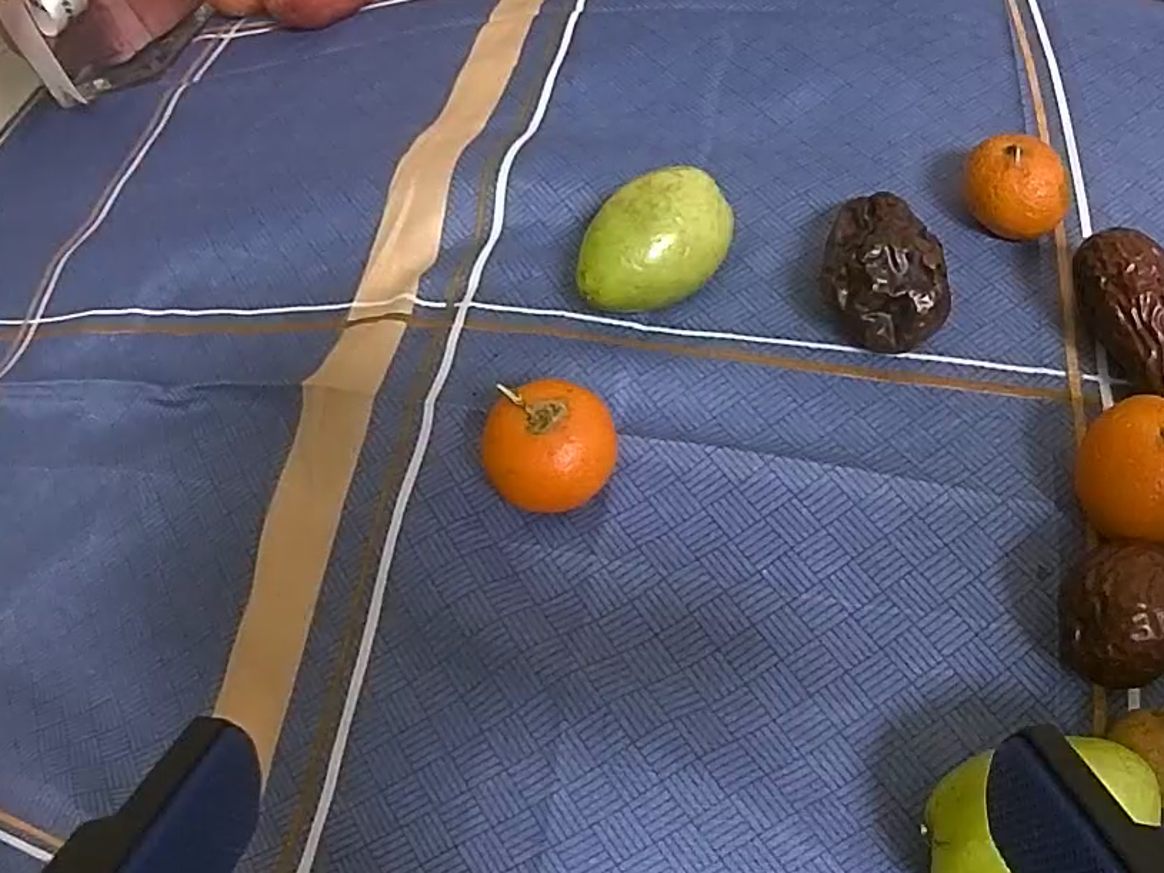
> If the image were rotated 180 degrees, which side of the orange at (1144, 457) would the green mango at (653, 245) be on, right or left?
Right.
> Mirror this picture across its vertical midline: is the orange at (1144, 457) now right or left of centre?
Left.
